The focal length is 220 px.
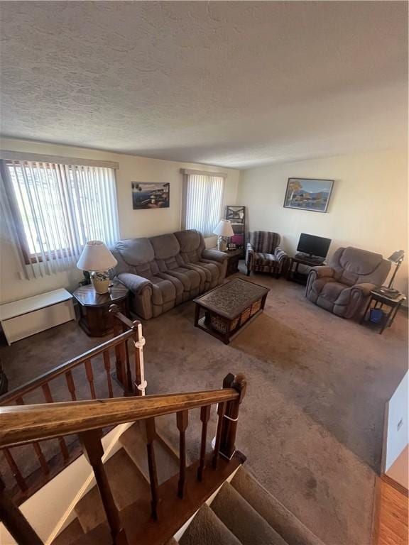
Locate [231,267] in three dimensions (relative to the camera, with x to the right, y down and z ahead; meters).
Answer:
(0.58, -0.12, 4.89)

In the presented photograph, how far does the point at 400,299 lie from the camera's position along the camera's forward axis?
327cm

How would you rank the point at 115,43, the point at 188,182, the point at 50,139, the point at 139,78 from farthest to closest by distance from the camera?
the point at 188,182, the point at 50,139, the point at 139,78, the point at 115,43

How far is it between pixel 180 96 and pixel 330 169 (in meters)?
4.04

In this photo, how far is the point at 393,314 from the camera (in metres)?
3.51

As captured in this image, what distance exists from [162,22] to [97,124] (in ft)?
4.35

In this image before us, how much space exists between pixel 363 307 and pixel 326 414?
205cm

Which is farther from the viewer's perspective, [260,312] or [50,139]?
[260,312]

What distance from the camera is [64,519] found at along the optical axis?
1391 millimetres

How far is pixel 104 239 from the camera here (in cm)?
342

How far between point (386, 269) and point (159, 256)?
3761mm

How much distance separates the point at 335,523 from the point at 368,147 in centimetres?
466

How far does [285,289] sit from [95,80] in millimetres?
4214

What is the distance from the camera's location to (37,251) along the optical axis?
9.05 ft

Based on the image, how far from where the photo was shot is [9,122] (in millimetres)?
1760

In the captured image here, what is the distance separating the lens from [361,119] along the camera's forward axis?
7.45 ft

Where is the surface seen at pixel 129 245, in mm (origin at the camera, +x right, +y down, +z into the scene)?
(-1178, -430, 3504)

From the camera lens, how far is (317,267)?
4.05 m

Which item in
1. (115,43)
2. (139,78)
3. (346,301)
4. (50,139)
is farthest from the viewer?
(346,301)

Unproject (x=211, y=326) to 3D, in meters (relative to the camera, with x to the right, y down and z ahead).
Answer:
(0.09, 0.75, 3.07)

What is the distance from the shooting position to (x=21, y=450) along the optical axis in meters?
1.55

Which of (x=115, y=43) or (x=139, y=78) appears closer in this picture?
(x=115, y=43)

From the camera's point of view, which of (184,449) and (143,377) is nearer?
(184,449)
